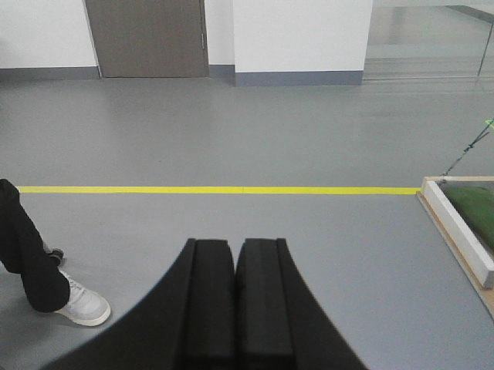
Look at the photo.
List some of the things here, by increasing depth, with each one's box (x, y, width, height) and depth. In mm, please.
white sneaker: [55, 271, 56, 55]; 1137 mm
white wooden frame box: [418, 177, 76, 141]; 1212 mm
green artificial turf: [443, 186, 51, 68]; 1424 mm
brown door: [86, 0, 122, 77]; 3093 mm

